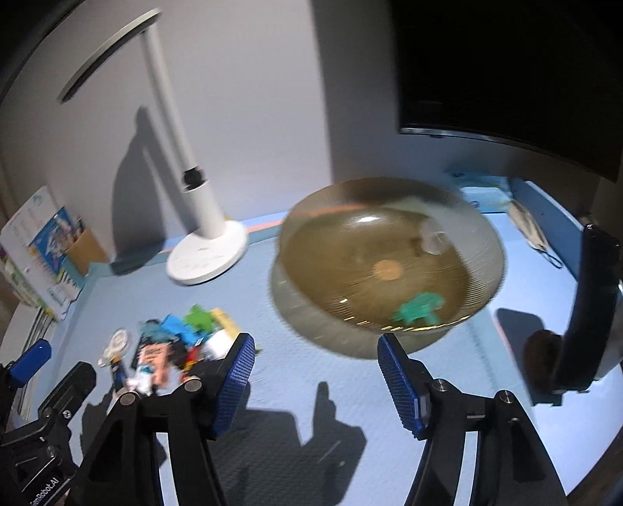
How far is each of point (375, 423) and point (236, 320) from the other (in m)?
0.200

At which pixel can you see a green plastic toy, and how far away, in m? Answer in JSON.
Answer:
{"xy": [419, 308], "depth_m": 0.223}

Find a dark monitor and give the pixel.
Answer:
(506, 66)

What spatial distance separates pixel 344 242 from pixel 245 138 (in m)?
0.244

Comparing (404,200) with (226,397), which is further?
(404,200)

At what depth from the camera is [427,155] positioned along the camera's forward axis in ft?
1.276

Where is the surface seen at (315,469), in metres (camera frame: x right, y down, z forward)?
(0.002, 0.169, 0.159)

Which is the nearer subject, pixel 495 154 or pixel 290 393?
pixel 290 393

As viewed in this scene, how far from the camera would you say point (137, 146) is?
31.6 cm

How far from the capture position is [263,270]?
342 millimetres

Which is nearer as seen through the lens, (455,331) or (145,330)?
(455,331)

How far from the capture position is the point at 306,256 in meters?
0.298

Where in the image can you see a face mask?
(534, 233)

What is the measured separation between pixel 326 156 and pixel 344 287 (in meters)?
0.247

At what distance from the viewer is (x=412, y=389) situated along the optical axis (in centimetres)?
7.2

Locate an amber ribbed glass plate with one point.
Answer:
(483, 249)

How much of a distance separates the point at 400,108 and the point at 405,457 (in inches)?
15.36

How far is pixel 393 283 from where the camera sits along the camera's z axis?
0.285 metres

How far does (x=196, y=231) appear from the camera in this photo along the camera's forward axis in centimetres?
42.7

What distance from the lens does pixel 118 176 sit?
0.346 meters

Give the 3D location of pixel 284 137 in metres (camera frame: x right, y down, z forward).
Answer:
(-0.049, -0.231, 0.357)

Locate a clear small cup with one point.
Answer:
(432,241)
